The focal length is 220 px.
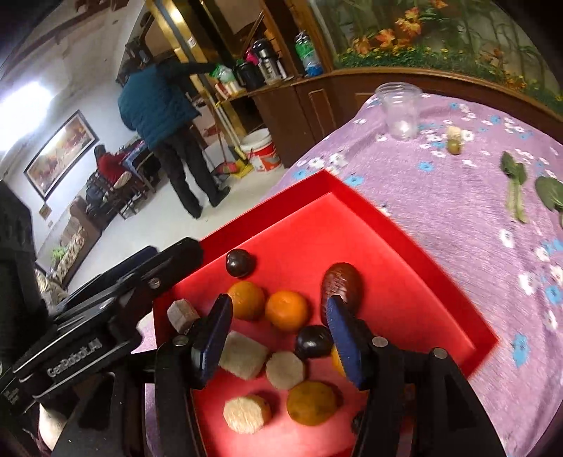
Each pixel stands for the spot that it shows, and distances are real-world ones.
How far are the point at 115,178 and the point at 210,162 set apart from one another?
5.257ft

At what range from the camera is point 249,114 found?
1.788 metres

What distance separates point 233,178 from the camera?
208.9 cm

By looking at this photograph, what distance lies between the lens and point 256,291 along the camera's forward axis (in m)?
0.177

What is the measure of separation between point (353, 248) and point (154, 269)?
164 mm

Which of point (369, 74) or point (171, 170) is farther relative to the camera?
point (171, 170)

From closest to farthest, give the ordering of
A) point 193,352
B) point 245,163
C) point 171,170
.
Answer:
point 193,352
point 171,170
point 245,163

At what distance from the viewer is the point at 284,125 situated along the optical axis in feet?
4.584

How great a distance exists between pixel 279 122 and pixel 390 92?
1340 millimetres

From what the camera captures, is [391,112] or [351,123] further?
[351,123]

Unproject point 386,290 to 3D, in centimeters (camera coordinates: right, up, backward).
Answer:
(8.8, -3.9, -15.7)

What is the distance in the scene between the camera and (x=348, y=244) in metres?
0.197

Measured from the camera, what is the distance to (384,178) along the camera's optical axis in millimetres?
243

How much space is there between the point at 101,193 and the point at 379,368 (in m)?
4.324

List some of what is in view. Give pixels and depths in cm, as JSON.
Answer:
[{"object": "wrinkly brown fruit", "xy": [341, 286], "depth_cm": 14.7}, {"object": "yellow-orange fruit", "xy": [311, 402], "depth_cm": 10.4}]

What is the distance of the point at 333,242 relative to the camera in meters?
0.204

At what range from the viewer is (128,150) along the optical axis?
289.0cm

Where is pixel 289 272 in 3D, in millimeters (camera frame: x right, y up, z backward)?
(11, -28, -201)
